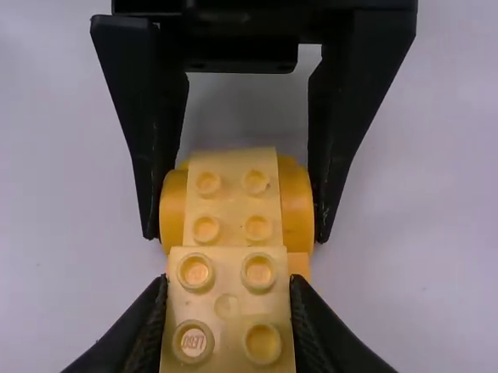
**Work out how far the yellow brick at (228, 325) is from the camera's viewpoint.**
I'd estimate 8.4 cm.

